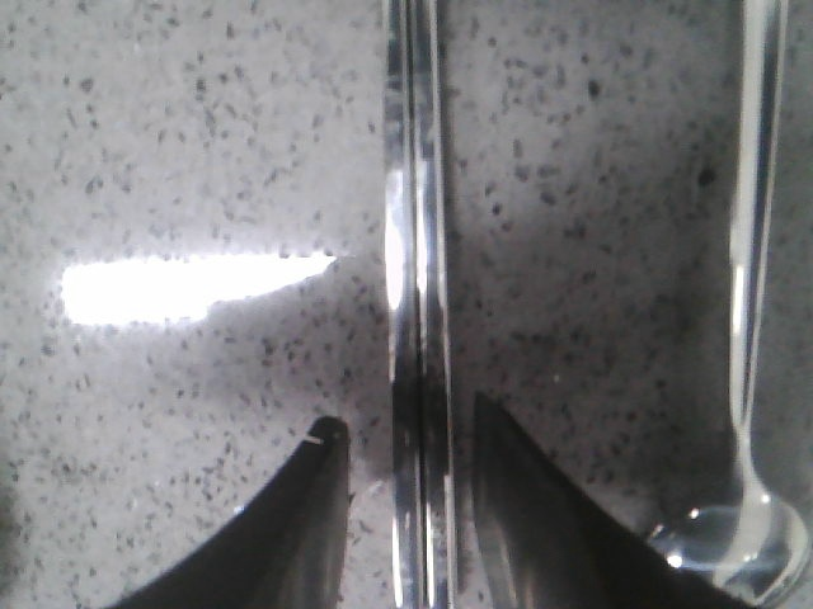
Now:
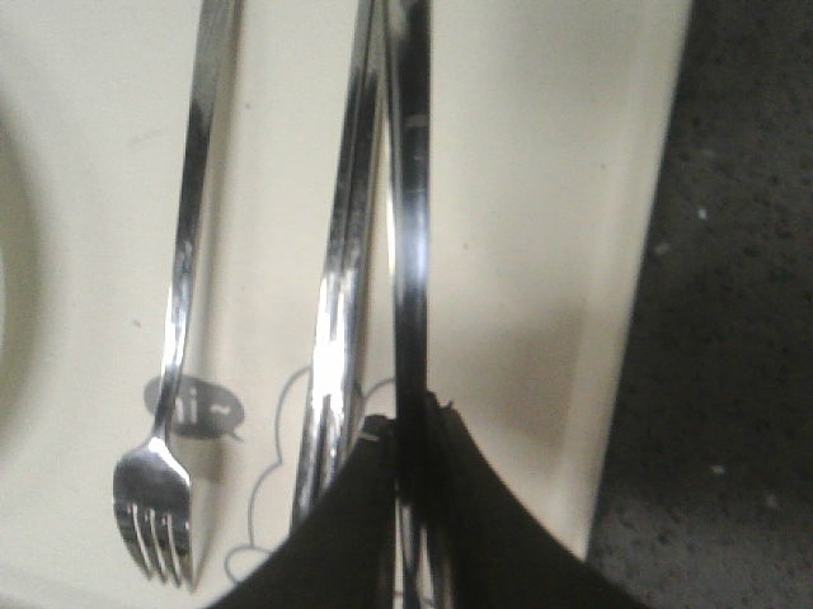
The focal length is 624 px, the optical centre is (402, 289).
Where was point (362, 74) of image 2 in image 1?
out of view
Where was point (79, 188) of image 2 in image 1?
out of view
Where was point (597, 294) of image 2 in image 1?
out of view
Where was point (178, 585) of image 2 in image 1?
out of view
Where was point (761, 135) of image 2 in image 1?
out of view
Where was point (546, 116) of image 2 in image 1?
out of view
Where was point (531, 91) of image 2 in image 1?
out of view
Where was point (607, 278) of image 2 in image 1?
out of view
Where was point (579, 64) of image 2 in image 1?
out of view
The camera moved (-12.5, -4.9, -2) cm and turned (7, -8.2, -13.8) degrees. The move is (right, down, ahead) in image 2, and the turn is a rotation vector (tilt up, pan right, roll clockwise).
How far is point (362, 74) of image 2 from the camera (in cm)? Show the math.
Same point in image 1: out of view, so can't triangulate
Estimated depth ≈ 16.4 cm
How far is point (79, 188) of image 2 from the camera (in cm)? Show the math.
Same point in image 1: out of view, so can't triangulate
Estimated depth ≈ 18.5 cm
